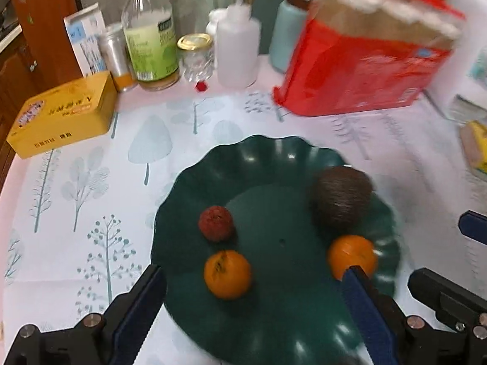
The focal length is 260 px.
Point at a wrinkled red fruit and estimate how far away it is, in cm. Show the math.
Pixel: (216, 224)
Edge pixels: (208, 208), (224, 240)
Size in pixels = √((224 - 208)² + (240 - 208)²) = 36 px
True size ≈ 3.3 cm
Depth = focal length × true size / size in pixels = 260 × 3.3 / 36 = 23.8 cm
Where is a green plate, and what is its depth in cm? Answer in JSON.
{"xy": [292, 323], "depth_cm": 20.9}
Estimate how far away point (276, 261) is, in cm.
23.6
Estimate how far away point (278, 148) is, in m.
0.280
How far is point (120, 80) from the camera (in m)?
0.339
